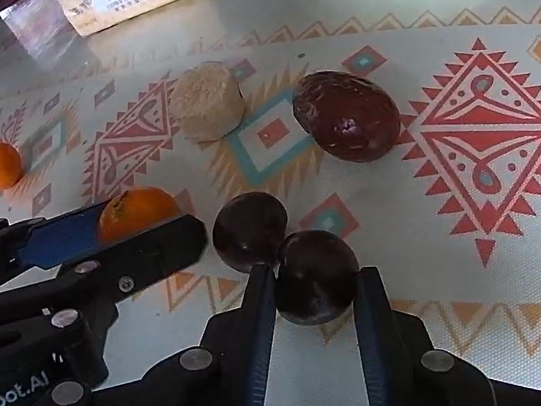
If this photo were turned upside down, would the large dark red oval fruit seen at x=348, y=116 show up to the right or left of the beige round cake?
left
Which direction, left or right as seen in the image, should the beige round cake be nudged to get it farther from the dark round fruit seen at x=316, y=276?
left
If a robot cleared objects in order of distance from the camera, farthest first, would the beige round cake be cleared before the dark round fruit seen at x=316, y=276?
yes
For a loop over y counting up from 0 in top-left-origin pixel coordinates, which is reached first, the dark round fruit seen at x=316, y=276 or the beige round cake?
the beige round cake
